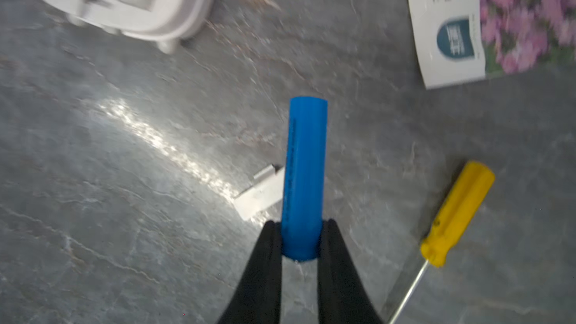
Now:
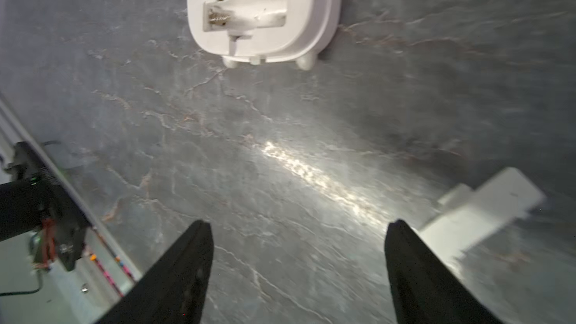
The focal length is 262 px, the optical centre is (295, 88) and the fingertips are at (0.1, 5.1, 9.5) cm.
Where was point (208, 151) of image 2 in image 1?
[23, 108]
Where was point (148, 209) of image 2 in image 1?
out of view
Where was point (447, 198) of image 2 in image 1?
[259, 175]
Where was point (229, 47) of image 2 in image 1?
[79, 7]
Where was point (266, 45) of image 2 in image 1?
[127, 22]
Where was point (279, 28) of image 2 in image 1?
[144, 10]
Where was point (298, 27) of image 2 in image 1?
[165, 16]
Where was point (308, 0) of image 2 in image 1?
out of view
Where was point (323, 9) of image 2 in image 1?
[192, 6]
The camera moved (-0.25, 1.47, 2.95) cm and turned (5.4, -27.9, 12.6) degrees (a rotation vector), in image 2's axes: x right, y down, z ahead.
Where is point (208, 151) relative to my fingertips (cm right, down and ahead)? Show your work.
Match in image 1: (23, 108)
Lens distortion: small
With the camera's turn undone = (23, 108) rotated by (-5.4, 27.9, -12.6) degrees = (216, 157)
Parallax in x = 216 − 208 = 8 px, too small to triangulate
Depth by eye ≈ 21.1 cm
Right of the camera ≈ -7.1 cm
Down from the camera ≈ 4.8 cm
From the fingertips = (right, down, depth) − fingertips = (-7.1, 4.8, 21.1) − (0.1, 5.1, 9.5) = (-7.2, -0.3, 11.6) cm
Between the fingers? no
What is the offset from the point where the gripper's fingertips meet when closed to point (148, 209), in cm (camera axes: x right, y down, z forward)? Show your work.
Match in image 1: out of view, so can't triangulate
Depth by eye ≈ 25.1 cm
Right of the camera ≈ -14.2 cm
Down from the camera ≈ 10.8 cm
From the fingertips = (right, down, depth) − fingertips = (-14.2, 10.8, 25.1) − (0.1, 5.1, 9.5) = (-14.3, 5.7, 15.6) cm
Between the fingers? no
